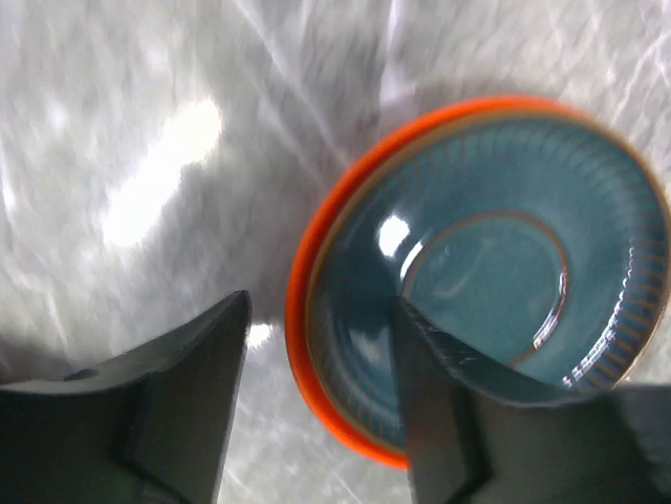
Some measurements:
The distance from the camera to the point at [44, 48] comes out to 12.2 centimeters.
The point at [618, 17] sits 14.7 centimeters from the camera.
The camera is separated from the point at [445, 228] by 14.8 centimeters.
The z-distance from the camera to the point at [286, 398] is 17.2 centimeters.
